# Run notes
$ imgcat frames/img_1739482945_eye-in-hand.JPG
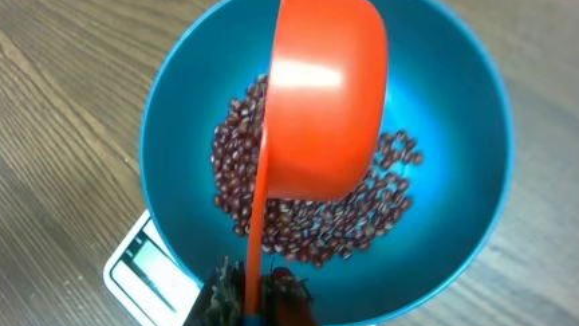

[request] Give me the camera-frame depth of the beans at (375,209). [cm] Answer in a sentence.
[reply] The beans at (375,209) are at a depth of 24.4 centimeters.
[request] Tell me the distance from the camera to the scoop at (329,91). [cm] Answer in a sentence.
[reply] The z-distance from the camera to the scoop at (329,91) is 10.2 centimeters.
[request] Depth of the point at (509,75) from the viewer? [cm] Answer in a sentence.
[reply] From where the picture was taken, the point at (509,75) is about 29.2 centimeters away.
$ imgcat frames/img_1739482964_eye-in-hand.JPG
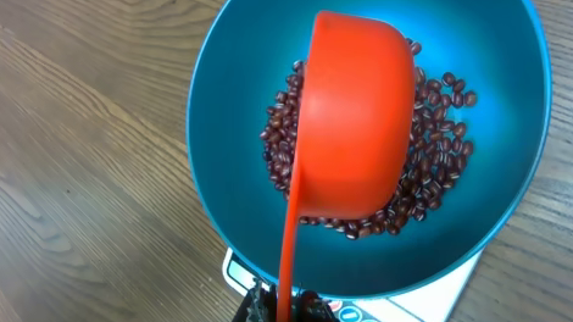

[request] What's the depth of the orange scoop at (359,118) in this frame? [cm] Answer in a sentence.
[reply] The estimated depth of the orange scoop at (359,118) from the camera is 10.6 centimeters.
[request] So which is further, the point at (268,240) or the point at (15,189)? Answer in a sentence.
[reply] Out of the point at (268,240) and the point at (15,189), the one further from the camera is the point at (15,189).
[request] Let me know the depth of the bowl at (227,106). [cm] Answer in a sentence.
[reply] The estimated depth of the bowl at (227,106) from the camera is 23.2 centimeters.
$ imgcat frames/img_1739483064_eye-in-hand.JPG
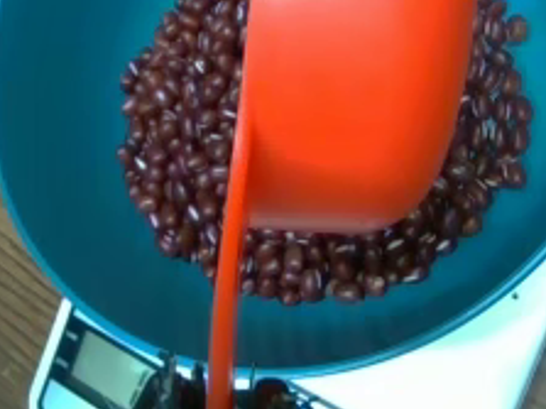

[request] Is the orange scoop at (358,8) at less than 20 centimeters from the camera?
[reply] yes
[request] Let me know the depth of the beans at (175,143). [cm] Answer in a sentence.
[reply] The distance from the camera to the beans at (175,143) is 24.0 centimeters.
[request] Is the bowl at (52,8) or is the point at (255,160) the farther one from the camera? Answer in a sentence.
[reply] Checking the bowl at (52,8) against the point at (255,160), the farther from the camera turns out to be the bowl at (52,8).
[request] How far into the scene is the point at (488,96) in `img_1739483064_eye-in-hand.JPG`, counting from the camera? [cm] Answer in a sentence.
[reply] Looking through the camera, the point at (488,96) in `img_1739483064_eye-in-hand.JPG` is about 22.1 centimeters away.
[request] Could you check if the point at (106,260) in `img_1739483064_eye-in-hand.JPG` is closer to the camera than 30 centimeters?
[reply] yes
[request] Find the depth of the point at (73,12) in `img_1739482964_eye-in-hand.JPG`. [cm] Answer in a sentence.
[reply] The point at (73,12) in `img_1739482964_eye-in-hand.JPG` has a depth from the camera of 46.1 centimeters.
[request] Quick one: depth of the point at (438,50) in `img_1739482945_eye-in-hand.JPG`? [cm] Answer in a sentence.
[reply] The estimated depth of the point at (438,50) in `img_1739482945_eye-in-hand.JPG` from the camera is 21.2 centimeters.
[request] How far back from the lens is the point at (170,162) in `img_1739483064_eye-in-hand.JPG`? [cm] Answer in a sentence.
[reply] From the lens, the point at (170,162) in `img_1739483064_eye-in-hand.JPG` is about 23.9 centimeters away.
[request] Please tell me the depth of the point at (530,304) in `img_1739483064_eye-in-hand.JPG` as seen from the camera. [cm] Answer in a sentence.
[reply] The z-distance from the camera to the point at (530,304) in `img_1739483064_eye-in-hand.JPG` is 23.0 centimeters.
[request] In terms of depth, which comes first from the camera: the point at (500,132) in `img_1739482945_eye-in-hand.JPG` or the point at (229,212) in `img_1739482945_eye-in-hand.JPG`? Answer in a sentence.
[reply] Out of the point at (500,132) in `img_1739482945_eye-in-hand.JPG` and the point at (229,212) in `img_1739482945_eye-in-hand.JPG`, closest to the camera is the point at (500,132) in `img_1739482945_eye-in-hand.JPG`.
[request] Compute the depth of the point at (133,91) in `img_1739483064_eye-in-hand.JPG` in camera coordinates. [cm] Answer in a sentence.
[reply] The depth at the point at (133,91) in `img_1739483064_eye-in-hand.JPG` is 25.4 centimeters.
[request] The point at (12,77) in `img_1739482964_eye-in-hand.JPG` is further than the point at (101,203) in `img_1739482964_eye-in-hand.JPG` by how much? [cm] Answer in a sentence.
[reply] Measured from the camera, the point at (12,77) in `img_1739482964_eye-in-hand.JPG` sits behind the point at (101,203) in `img_1739482964_eye-in-hand.JPG` by 11.1 centimeters.
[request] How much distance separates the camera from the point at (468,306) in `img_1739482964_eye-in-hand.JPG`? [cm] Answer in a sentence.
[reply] The distance from the camera to the point at (468,306) in `img_1739482964_eye-in-hand.JPG` is 23.0 centimeters.
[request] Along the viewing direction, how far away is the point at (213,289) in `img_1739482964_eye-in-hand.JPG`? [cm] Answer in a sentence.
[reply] The depth of the point at (213,289) in `img_1739482964_eye-in-hand.JPG` is 32.6 centimeters.
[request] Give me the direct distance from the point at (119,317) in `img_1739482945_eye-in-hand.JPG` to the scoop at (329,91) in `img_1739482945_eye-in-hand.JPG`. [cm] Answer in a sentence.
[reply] The vector from the point at (119,317) in `img_1739482945_eye-in-hand.JPG` to the scoop at (329,91) in `img_1739482945_eye-in-hand.JPG` has a length of 25.9 centimeters.
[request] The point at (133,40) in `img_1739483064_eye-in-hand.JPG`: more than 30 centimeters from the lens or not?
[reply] no
